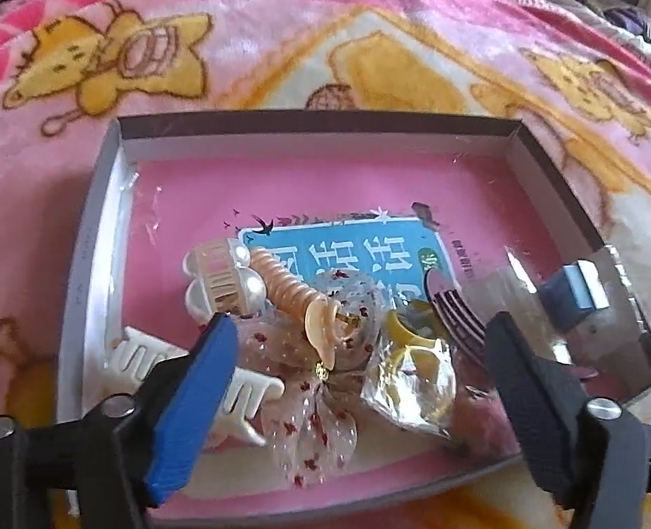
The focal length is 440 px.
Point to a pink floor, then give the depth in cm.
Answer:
(182,205), 25.8 cm

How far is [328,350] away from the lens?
0.19 m

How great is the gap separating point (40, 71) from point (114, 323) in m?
0.28

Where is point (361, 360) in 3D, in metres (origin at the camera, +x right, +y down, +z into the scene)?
(0.016, 0.044, 0.193)

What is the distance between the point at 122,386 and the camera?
0.532 ft

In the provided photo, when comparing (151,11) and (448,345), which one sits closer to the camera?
(448,345)

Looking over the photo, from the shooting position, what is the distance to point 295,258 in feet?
0.81

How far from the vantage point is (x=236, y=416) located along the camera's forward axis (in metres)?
0.15

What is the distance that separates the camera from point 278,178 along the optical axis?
0.28 meters

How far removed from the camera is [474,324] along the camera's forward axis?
218 mm

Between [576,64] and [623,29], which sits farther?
[623,29]

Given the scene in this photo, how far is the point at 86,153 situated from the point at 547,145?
389 mm

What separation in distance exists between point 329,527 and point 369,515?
1.9cm

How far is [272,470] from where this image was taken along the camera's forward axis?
18.0 cm

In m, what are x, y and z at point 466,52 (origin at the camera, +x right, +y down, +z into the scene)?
(0.163, -0.245, 0.444)

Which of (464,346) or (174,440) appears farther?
(464,346)

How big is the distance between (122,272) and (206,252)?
6.1 centimetres

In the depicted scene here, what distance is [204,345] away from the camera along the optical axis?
4.01 inches
